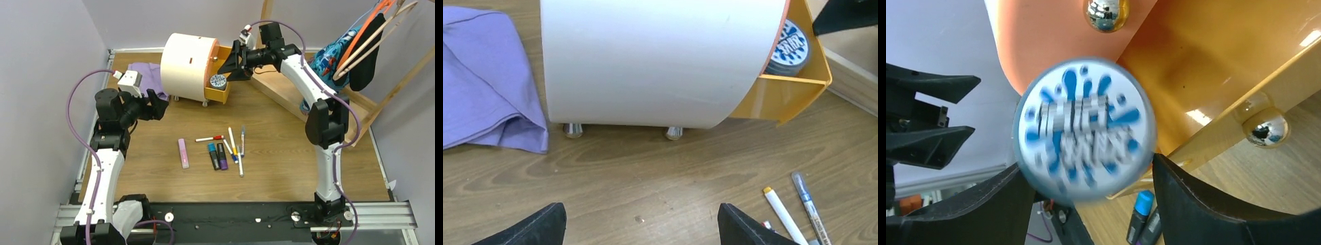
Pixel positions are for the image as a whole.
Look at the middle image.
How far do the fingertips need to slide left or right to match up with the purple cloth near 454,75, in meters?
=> Left: 0.207 m
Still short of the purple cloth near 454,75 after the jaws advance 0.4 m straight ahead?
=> Nope
